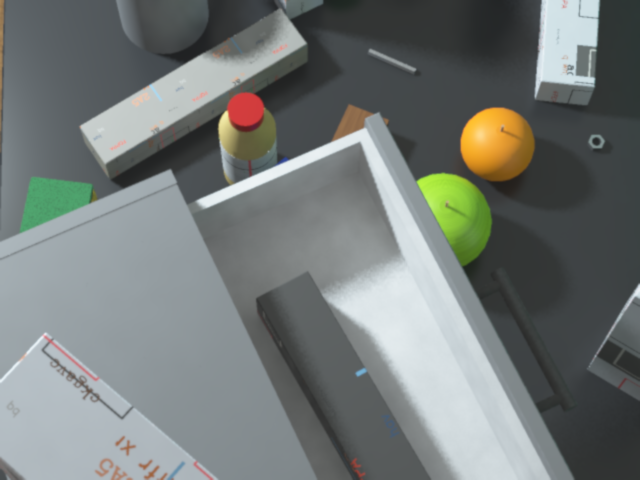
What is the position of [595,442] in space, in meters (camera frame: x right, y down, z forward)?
(0.233, 0.172, 1.316)

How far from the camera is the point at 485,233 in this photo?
1.32 metres

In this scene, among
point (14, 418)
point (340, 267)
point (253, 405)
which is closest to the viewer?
point (14, 418)

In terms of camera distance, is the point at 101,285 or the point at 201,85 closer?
the point at 101,285

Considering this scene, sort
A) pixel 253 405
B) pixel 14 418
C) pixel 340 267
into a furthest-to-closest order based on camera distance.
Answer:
pixel 340 267
pixel 253 405
pixel 14 418

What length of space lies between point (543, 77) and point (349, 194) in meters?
0.29

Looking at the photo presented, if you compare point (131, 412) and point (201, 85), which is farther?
point (201, 85)

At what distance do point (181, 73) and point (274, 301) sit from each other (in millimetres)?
346

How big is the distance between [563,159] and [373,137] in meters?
0.33

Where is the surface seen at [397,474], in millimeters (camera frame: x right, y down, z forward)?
(54, 162, 1076)

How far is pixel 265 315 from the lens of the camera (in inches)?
43.95

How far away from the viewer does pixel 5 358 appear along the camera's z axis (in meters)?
1.05

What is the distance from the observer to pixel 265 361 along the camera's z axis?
3.742 ft

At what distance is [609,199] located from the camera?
1391mm

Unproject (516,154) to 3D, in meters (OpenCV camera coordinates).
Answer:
(0.171, -0.074, 1.349)

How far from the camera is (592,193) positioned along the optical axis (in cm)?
139.3

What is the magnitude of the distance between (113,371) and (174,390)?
0.143 ft

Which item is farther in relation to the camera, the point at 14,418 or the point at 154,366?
the point at 154,366

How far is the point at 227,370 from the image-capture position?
3.445 feet

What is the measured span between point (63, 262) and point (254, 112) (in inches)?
10.50

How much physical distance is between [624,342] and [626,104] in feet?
0.93

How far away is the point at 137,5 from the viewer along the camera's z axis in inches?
53.39

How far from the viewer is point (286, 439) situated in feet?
3.39
